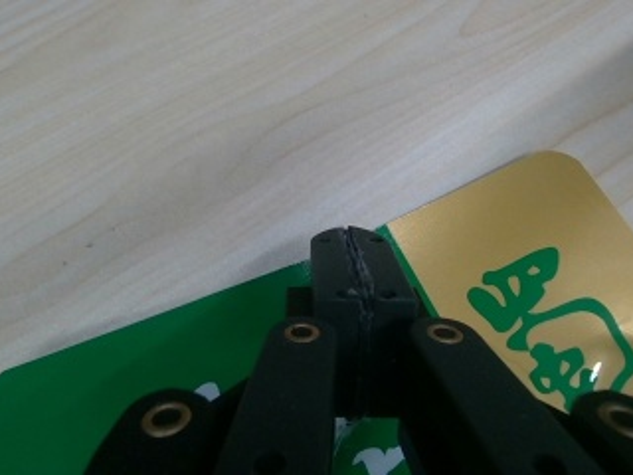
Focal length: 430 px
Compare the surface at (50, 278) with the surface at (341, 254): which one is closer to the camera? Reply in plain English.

That's the surface at (341, 254).

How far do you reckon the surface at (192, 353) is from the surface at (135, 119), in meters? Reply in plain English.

I get 0.079 meters.

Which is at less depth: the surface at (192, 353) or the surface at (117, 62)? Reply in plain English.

It looks like the surface at (192, 353) is nearer.

